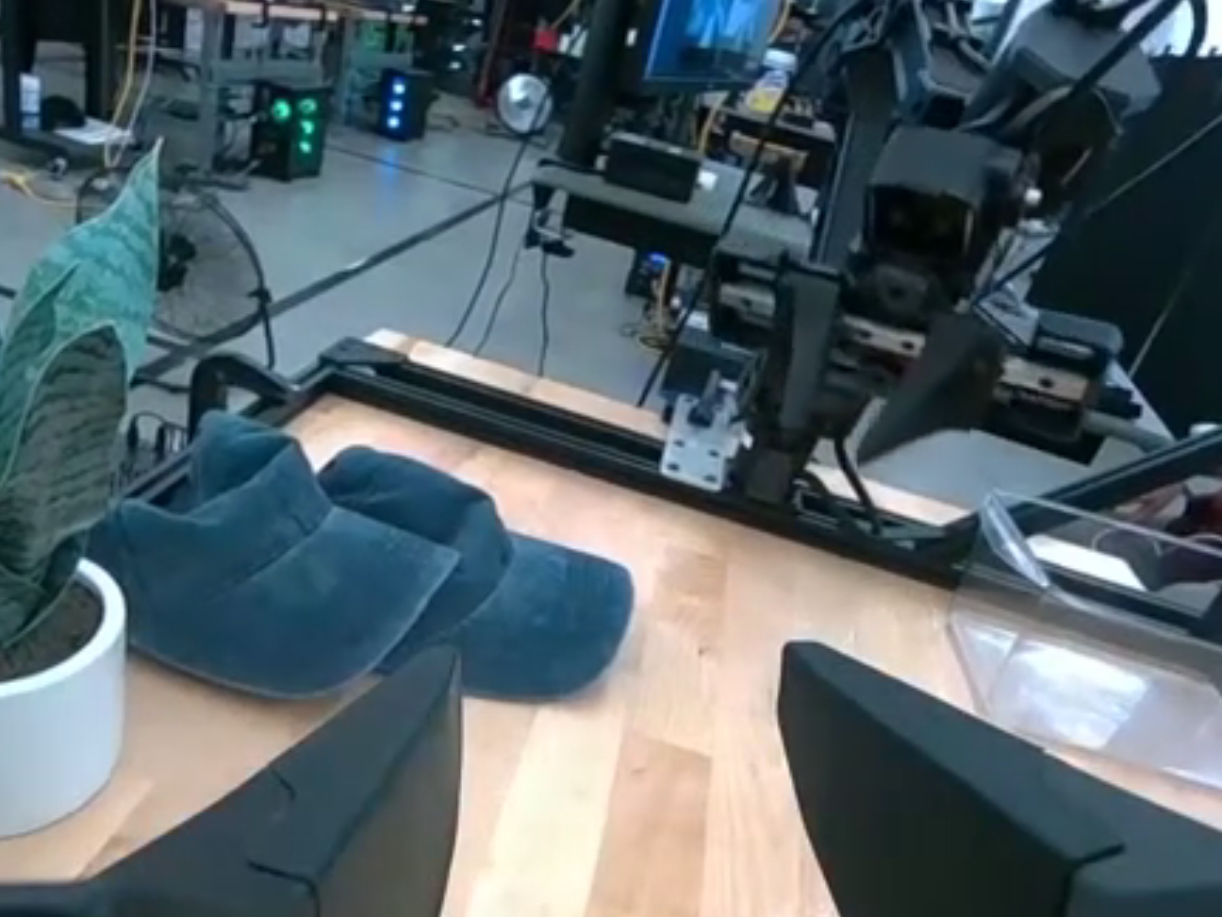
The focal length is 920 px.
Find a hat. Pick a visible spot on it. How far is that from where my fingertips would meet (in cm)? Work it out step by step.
Where the fingertips would meet: pixel (610, 676), depth ≈ 11.0 cm
Hat: pixel (275, 587), depth ≈ 44.8 cm
Forward = object depth − fingertip depth = 44.8 − 11.0 = 33.8 cm
Right of the fingertips ≈ -13.2 cm
Down from the fingertips ≈ 1.6 cm
Total distance = √(forward² + right² + down²) = √(33.8² + (-13.2)² + 1.6²) = 36.3 cm
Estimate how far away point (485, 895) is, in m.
0.38
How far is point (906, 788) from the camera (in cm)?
7.6
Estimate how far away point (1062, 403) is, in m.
0.44
